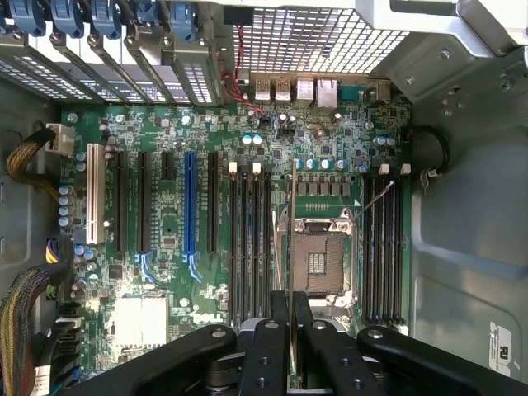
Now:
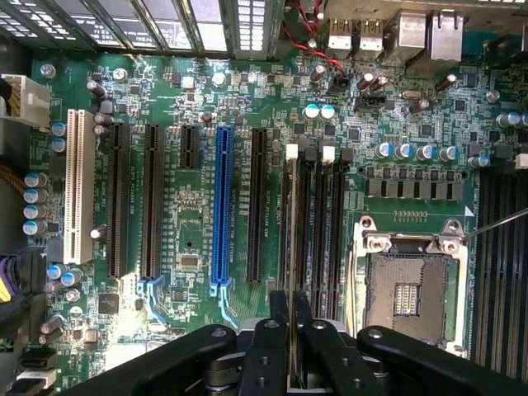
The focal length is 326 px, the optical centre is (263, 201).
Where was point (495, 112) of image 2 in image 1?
[372, 136]
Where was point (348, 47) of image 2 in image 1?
[268, 98]
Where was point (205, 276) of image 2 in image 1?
[180, 251]
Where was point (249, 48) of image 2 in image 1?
[203, 101]
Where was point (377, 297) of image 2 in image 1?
[296, 262]
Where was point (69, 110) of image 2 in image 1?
[88, 144]
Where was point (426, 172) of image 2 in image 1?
[326, 177]
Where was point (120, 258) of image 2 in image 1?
[123, 239]
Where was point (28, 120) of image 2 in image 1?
[62, 151]
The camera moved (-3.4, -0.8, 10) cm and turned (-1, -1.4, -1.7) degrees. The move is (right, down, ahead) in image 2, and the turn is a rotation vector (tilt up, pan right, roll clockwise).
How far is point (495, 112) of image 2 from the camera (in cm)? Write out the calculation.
Same point in image 1: (372, 136)
Lens distortion: small
Without the rotation = (372, 136) rotated by (1, 1.4, 1.7) degrees = (383, 133)
Disparity in x = 383 - 495 = -112 px
Pixels from centre = 383 - 263 = 120 px
Depth = (focal length * move right - pixels from centre * move ahead) / disparity = (326 * (-3.4) - 120 * 10) / (-112) = (-1108.4 - 1200) / (-112) = -2308.4 / (-112) = 20.6 cm
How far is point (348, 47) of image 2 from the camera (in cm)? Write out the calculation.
Same point in image 1: (268, 98)
Lens distortion: small
Without the rotation = (268, 98) rotated by (1, 1.4, 1.7) degrees = (279, 92)
Disparity in x = 279 - 348 = -69 px
Pixels from centre = 279 - 263 = 16 px
Depth = (focal length * move right - pixels from centre * move ahead) / disparity = (326 * (-3.4) - 16 * 10) / (-69) = (-1108.4 - 160) / (-69) = -1268.4 / (-69) = 18.4 cm
